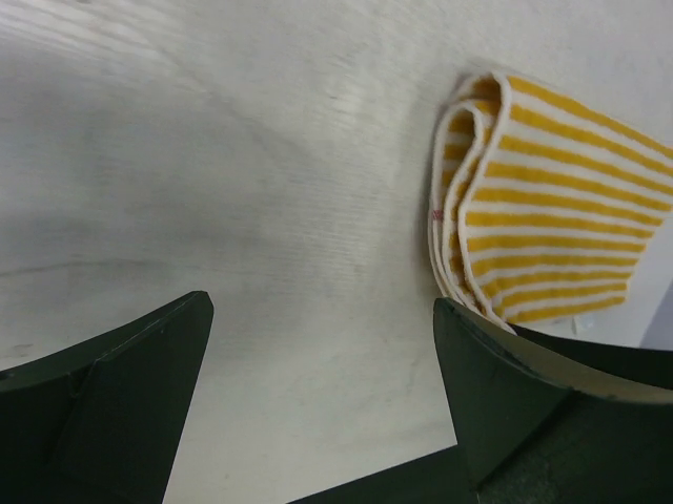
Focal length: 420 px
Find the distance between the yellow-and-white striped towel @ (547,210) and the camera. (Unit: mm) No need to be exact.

around 308 mm

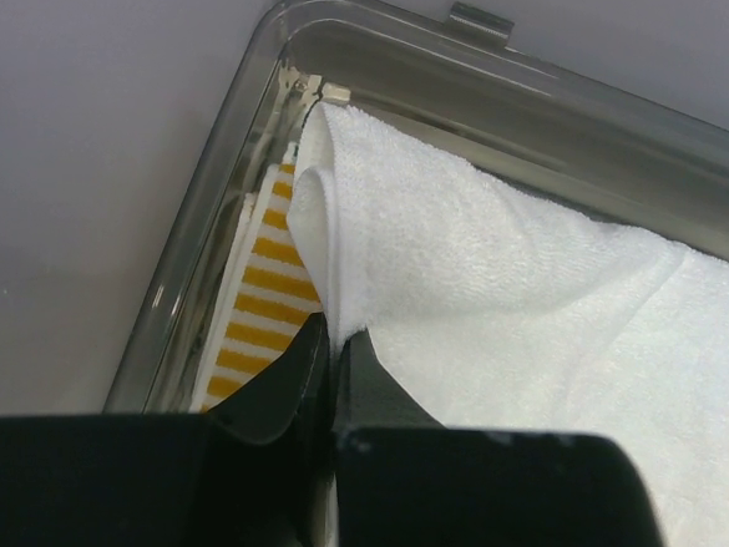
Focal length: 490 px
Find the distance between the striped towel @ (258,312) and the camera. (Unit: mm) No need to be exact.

around 264 mm

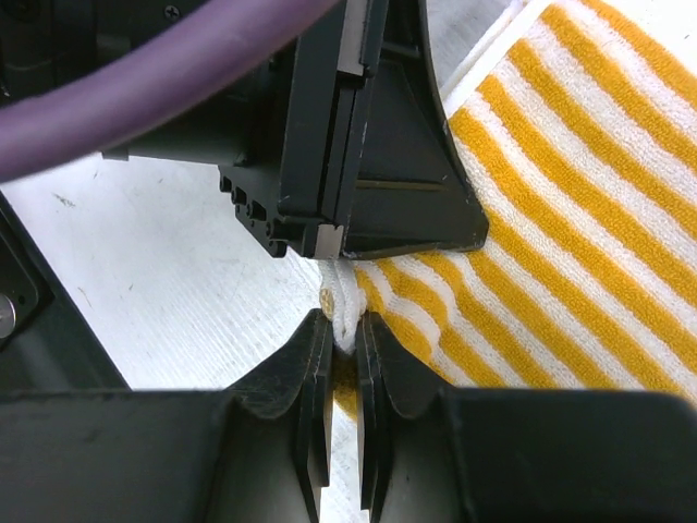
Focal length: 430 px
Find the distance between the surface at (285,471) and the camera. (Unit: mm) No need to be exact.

around 53 mm

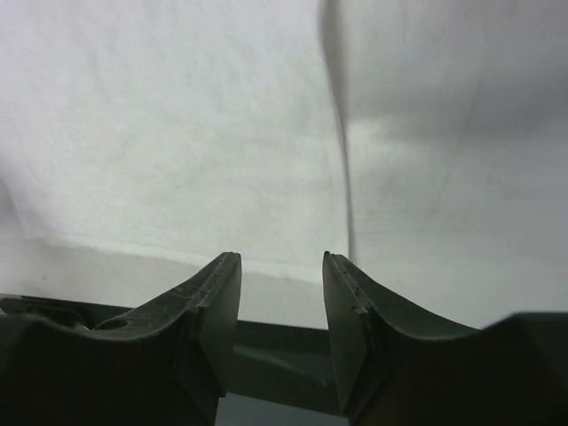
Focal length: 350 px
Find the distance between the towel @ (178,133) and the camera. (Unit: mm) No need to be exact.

around 251 mm

